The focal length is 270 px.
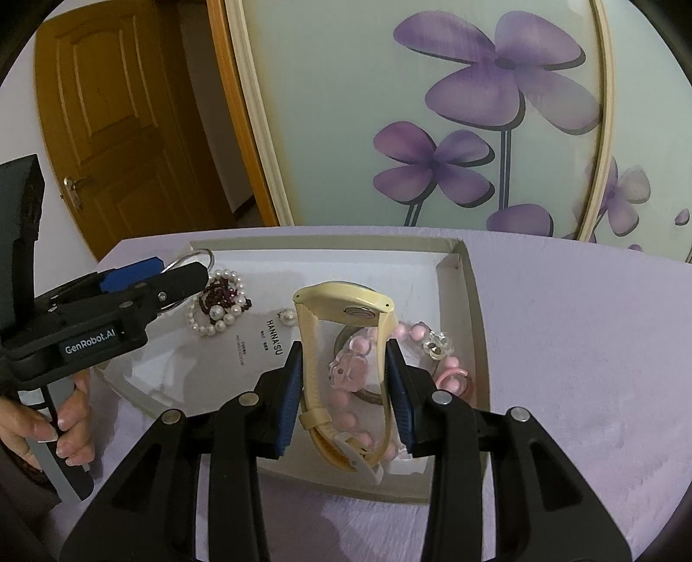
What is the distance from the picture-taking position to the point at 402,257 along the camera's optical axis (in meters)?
0.23

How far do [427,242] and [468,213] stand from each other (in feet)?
1.46

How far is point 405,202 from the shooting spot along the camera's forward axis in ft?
1.99

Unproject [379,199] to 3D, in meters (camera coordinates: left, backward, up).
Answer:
(-0.083, -0.619, 0.194)

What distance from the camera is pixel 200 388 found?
0.16 m

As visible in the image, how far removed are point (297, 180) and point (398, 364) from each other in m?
0.62

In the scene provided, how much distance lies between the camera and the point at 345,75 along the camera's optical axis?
42.6cm

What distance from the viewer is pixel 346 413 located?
129mm

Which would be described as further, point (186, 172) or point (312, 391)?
point (186, 172)

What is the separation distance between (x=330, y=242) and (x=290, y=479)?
19.2 centimetres

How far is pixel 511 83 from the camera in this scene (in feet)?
1.12

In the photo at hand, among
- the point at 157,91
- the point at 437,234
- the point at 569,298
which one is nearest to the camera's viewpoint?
the point at 569,298

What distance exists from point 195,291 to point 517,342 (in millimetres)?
214

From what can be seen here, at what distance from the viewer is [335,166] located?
0.58m

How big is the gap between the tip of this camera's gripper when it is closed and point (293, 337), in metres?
0.07

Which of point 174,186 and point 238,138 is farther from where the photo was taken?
point 174,186

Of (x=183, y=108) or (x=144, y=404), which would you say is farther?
(x=183, y=108)

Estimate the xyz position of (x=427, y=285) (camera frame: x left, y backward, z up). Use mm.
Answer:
(-66, -207, -4)

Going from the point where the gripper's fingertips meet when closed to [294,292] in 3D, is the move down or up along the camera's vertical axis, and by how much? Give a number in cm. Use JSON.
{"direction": "up", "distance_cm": 2.7}

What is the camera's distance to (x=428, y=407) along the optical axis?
74 millimetres

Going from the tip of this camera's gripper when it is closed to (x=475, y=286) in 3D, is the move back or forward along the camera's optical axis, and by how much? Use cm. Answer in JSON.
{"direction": "forward", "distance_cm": 3.3}

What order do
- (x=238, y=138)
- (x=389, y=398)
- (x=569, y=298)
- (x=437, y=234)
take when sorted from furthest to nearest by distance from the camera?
(x=238, y=138) → (x=437, y=234) → (x=569, y=298) → (x=389, y=398)

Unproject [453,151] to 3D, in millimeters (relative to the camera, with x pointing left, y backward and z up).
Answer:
(-232, -488, 277)

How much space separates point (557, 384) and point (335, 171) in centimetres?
59.3

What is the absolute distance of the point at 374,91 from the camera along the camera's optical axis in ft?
1.45

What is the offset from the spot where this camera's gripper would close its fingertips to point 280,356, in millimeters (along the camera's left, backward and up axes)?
(47, -49, -16)

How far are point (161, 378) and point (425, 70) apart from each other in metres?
0.62
